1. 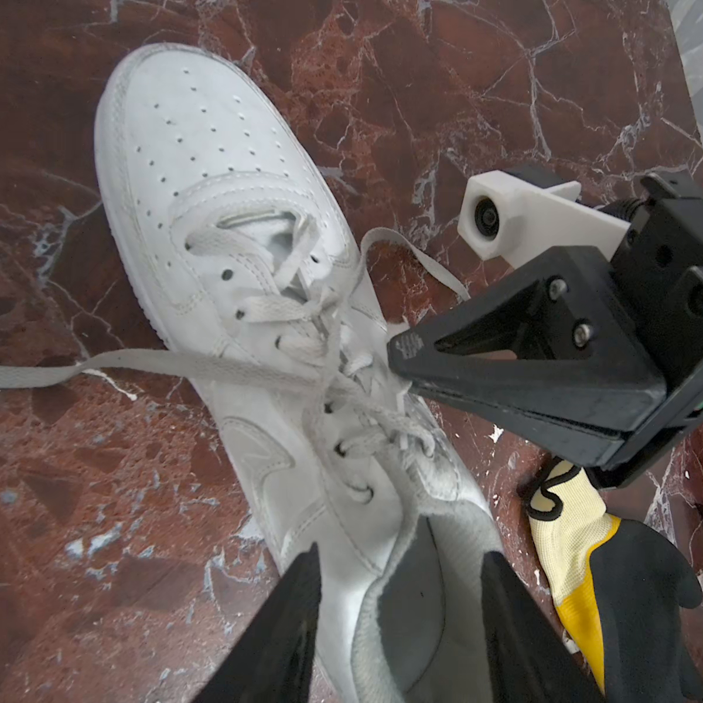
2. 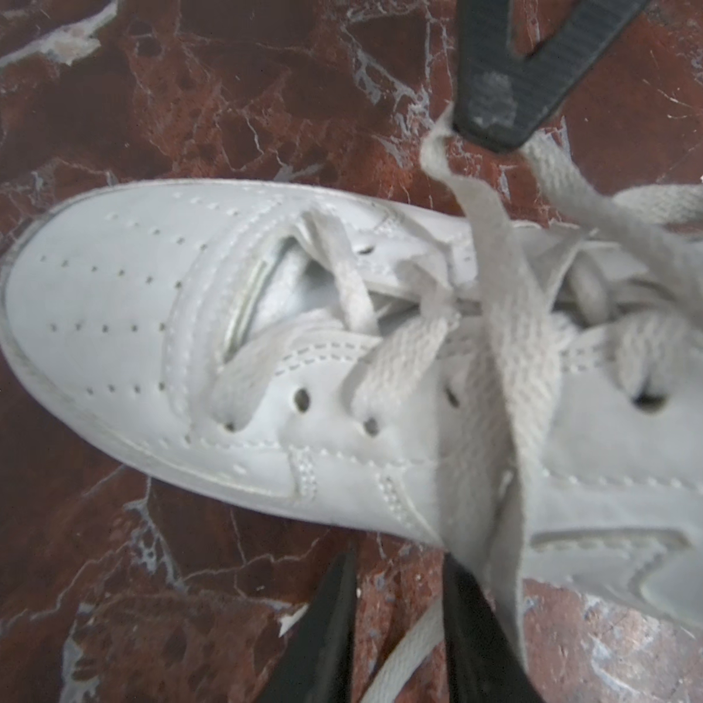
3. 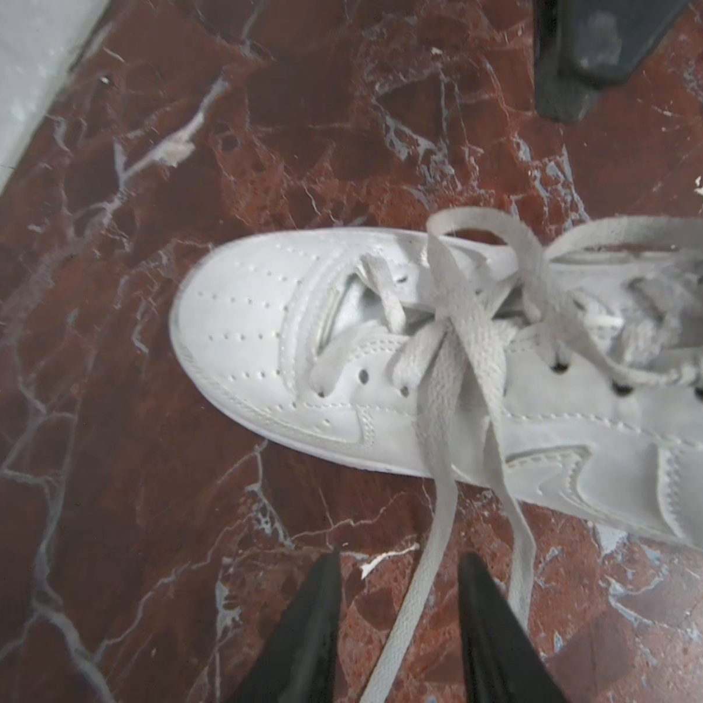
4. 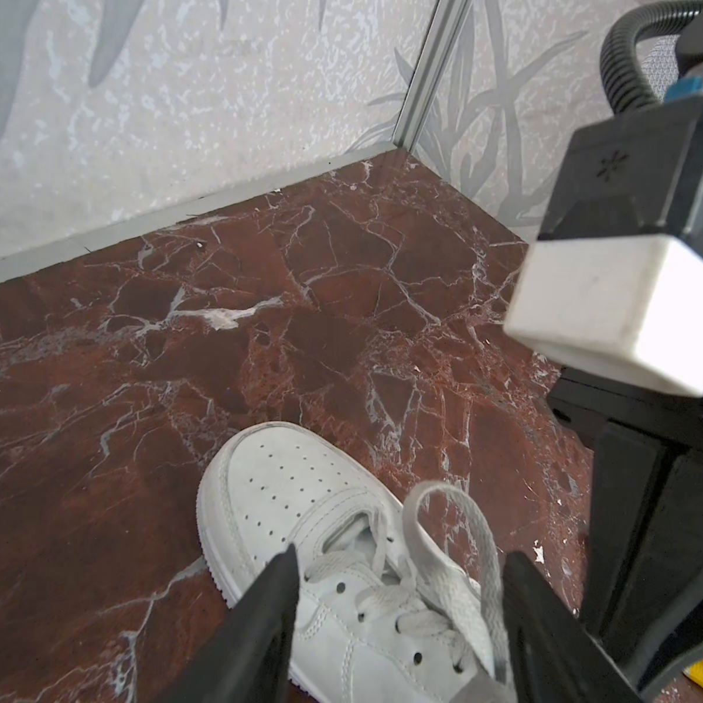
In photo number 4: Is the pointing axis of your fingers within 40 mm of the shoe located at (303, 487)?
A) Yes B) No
B
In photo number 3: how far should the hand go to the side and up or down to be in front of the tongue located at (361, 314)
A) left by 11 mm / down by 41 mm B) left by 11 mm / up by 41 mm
B
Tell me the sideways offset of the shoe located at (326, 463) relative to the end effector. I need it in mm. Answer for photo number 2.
Left by 13 mm.
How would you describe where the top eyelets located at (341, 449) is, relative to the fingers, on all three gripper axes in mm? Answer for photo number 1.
Left by 16 mm / up by 12 mm / forward by 29 mm.
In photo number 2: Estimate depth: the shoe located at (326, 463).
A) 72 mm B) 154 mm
A
